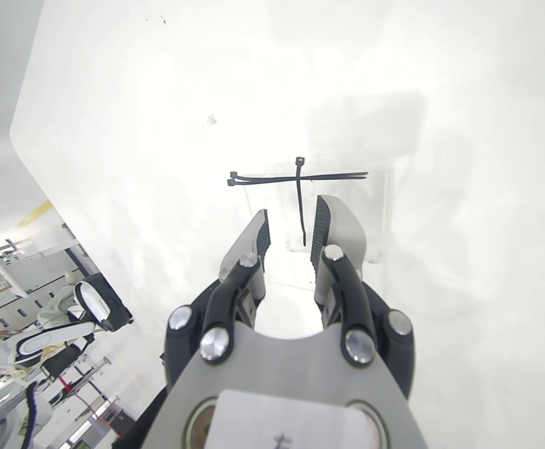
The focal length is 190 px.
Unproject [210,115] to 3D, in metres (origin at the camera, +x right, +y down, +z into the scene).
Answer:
(-0.071, -0.084, 0.169)

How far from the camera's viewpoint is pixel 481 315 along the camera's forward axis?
0.14 m

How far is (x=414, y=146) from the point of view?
0.12 metres

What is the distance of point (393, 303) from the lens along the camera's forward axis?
0.16 metres

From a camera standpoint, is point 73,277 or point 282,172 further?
point 73,277

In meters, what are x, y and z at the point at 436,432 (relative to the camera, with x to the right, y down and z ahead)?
(0.158, 0.239, 0.201)

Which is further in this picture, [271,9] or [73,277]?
[73,277]

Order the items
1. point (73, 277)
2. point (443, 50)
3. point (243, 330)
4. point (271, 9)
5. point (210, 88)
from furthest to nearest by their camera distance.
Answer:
point (73, 277) > point (210, 88) > point (271, 9) > point (443, 50) > point (243, 330)

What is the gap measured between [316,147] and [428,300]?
14.8 centimetres

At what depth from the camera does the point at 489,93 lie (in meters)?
0.10

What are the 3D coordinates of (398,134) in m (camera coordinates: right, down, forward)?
(0.068, -0.047, 0.117)

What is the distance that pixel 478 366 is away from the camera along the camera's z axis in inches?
6.01

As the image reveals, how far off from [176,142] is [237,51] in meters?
0.11

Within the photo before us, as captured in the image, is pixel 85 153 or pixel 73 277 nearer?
pixel 85 153

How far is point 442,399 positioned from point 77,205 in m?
0.61

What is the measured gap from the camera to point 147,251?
31.5 centimetres

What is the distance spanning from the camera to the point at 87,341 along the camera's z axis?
250.4cm

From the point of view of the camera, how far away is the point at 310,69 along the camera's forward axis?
0.405 ft

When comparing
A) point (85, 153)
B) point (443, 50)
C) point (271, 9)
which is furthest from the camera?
point (85, 153)

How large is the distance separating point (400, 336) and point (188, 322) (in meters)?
0.07

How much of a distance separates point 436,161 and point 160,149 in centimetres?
25.5

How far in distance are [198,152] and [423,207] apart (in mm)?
201

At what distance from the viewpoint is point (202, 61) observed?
0.499 feet
